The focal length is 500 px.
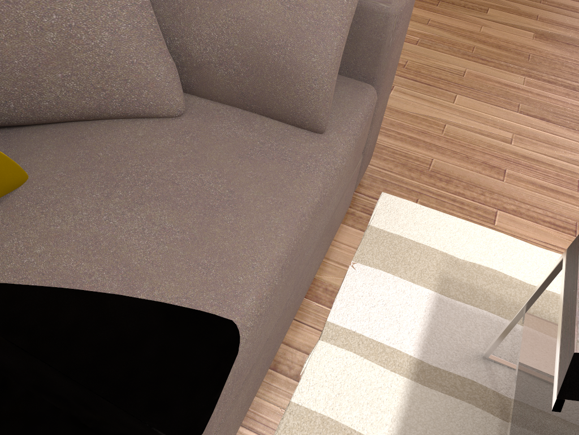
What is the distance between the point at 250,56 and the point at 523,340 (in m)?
0.93

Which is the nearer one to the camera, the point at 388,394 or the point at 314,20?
the point at 314,20

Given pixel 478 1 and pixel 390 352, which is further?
pixel 478 1

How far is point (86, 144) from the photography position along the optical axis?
1.08 m

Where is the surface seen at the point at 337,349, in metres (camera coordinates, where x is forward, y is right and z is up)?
(1.44, 0.14, -0.38)

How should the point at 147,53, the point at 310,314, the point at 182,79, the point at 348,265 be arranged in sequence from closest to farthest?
1. the point at 147,53
2. the point at 182,79
3. the point at 310,314
4. the point at 348,265

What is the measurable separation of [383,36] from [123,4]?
66cm

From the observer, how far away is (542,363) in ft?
3.84

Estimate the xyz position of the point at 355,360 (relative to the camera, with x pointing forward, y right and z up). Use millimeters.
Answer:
(1424, 187, -405)

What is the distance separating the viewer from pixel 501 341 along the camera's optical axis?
1380 millimetres

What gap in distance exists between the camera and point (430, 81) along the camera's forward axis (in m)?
2.43

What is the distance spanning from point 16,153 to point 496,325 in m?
1.38

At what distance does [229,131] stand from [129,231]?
13.7 inches

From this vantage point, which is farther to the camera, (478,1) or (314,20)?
(478,1)

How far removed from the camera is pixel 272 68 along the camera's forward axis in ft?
3.70

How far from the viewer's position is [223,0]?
1092mm

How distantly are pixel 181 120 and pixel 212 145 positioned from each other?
0.11m

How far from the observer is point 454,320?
5.04ft

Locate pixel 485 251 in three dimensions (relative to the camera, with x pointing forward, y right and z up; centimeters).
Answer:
(173, 68, -12)

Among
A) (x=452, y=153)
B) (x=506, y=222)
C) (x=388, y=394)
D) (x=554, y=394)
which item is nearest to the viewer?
(x=554, y=394)

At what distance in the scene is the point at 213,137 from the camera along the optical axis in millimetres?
1138

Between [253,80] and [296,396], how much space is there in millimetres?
823

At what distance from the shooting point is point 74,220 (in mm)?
956
